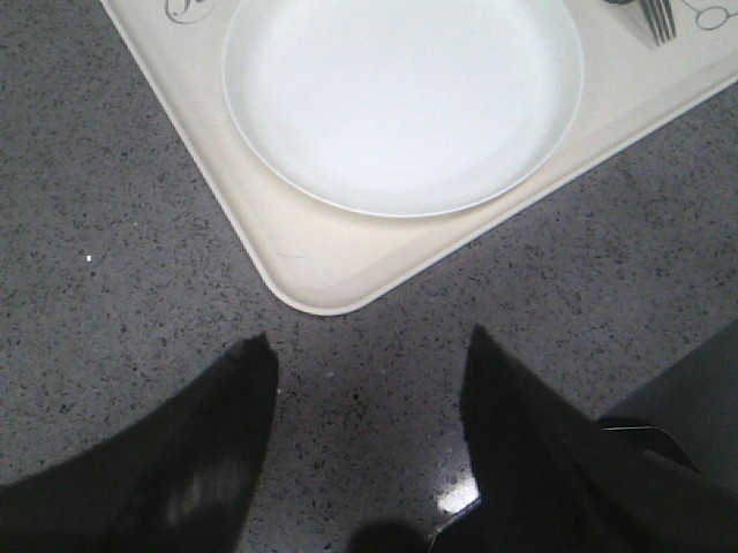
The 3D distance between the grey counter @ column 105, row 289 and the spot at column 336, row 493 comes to 143 mm.
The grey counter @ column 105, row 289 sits 271 mm from the camera.
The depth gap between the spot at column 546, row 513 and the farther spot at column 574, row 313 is 180 mm.
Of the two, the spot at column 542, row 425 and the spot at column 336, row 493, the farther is the spot at column 336, row 493.
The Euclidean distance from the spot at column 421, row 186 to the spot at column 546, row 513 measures 215 mm.
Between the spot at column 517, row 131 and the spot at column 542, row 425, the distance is 233 mm.
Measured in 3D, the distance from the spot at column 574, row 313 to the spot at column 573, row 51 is 140 mm.
